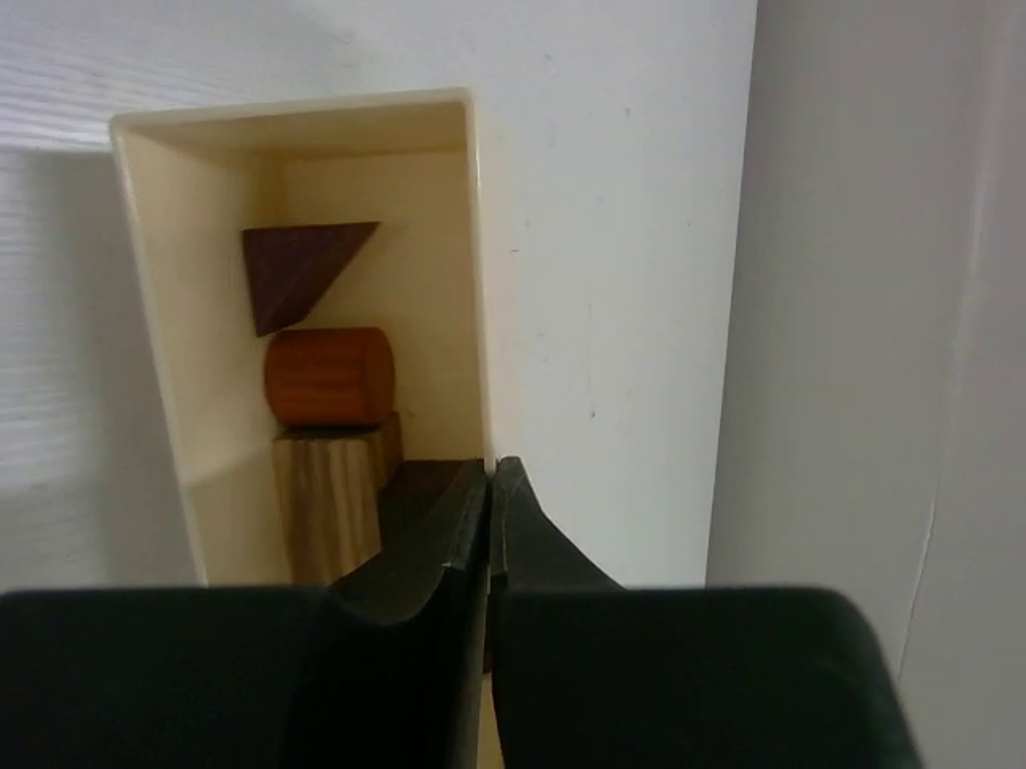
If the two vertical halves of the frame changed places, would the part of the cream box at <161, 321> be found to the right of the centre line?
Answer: yes
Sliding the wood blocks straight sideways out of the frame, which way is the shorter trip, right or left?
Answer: left
